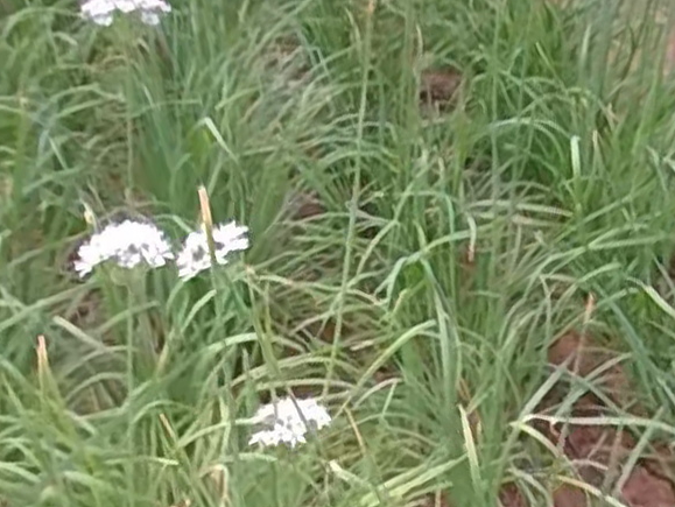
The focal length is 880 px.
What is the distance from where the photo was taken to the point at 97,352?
654 millimetres

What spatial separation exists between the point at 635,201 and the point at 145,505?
508 mm

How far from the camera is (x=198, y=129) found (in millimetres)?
797

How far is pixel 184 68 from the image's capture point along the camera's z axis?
959 mm

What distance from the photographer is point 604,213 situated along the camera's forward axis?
795 millimetres

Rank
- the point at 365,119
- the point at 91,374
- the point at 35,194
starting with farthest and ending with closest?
the point at 365,119 → the point at 35,194 → the point at 91,374

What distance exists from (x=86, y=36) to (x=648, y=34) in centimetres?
63.8

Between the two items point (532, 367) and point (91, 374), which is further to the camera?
point (532, 367)

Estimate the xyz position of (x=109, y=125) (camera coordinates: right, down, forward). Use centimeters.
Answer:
(-21.5, -12.1, 83.3)

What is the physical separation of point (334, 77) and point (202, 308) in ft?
1.18

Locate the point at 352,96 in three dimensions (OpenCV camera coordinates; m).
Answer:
(0.017, -0.173, 0.962)

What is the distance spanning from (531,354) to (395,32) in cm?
59.1

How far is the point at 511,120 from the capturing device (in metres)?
0.94

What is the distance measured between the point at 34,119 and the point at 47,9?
16.1cm

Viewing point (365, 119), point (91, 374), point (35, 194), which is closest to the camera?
point (91, 374)

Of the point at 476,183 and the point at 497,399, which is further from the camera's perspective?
the point at 476,183

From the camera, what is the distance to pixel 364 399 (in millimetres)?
645

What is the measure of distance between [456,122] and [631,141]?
18.0 centimetres

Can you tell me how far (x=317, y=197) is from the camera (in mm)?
899

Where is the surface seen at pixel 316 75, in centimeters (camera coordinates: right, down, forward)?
(-2.2, -18.7, 92.1)

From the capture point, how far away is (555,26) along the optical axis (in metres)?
1.10

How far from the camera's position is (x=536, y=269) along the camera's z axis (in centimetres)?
75.0

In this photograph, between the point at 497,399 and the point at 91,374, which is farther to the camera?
the point at 497,399
